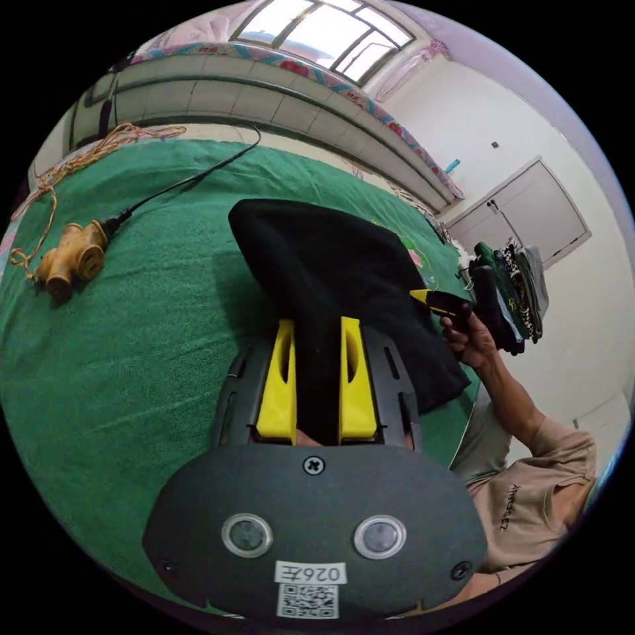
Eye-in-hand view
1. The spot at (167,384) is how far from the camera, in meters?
approx. 0.120 m
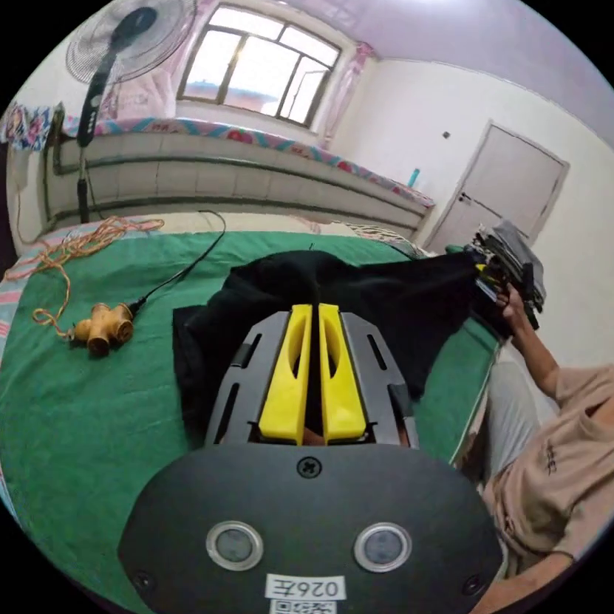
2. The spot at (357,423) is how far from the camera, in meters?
approx. 0.063 m
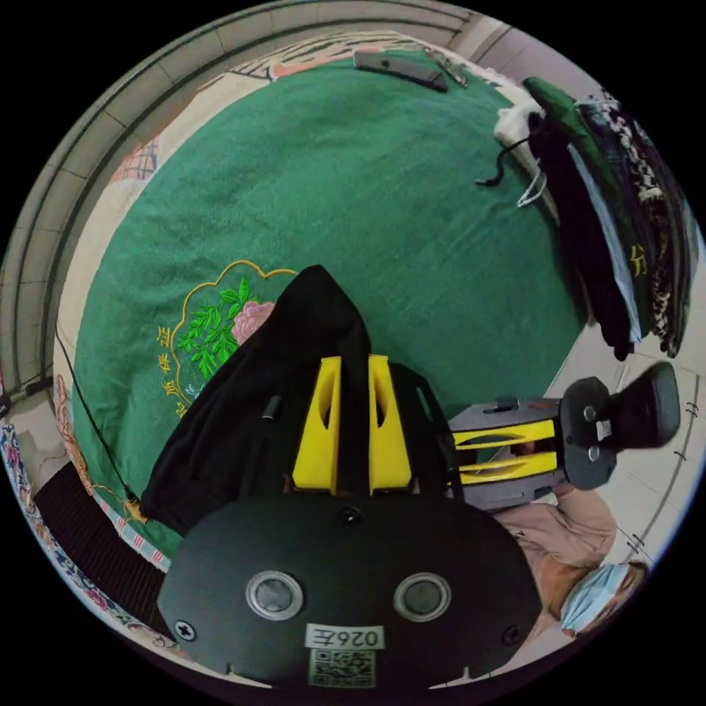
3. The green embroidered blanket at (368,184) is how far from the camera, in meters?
approx. 0.197 m
